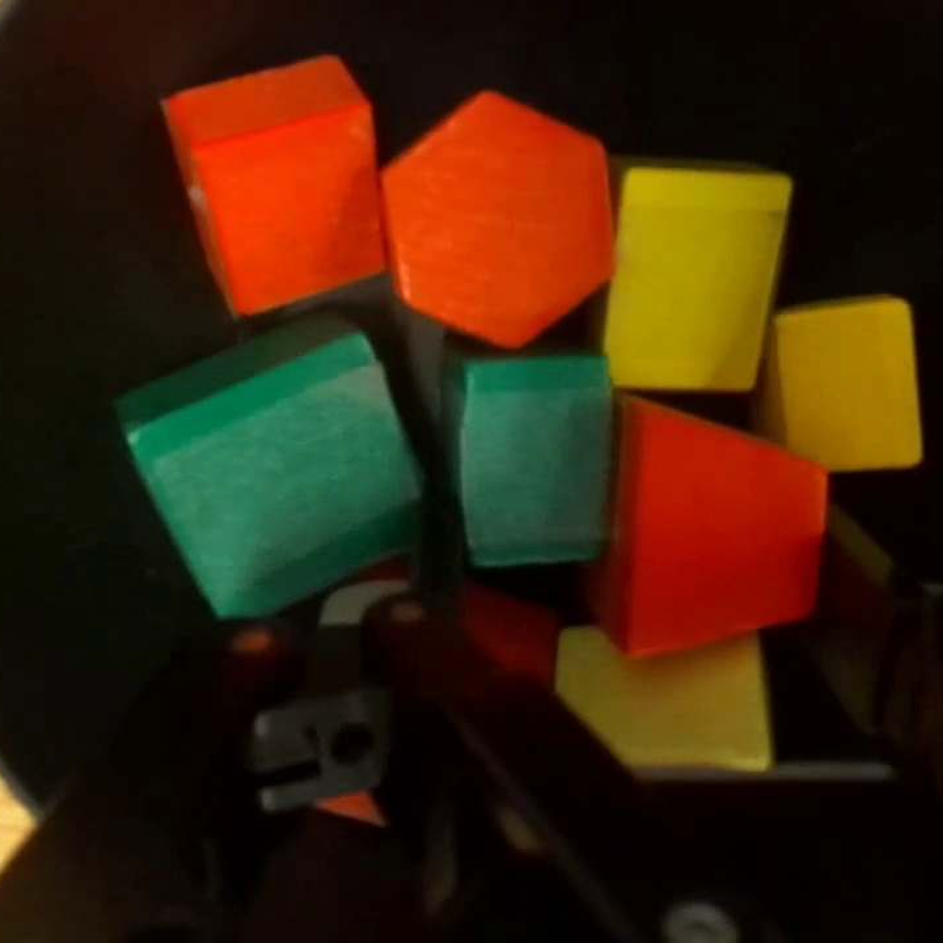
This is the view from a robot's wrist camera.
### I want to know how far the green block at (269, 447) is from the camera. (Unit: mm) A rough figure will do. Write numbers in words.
one hundred forty-six millimetres

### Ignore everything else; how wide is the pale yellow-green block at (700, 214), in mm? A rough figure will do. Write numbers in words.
twenty-five millimetres

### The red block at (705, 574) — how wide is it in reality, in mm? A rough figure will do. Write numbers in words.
thirty-two millimetres

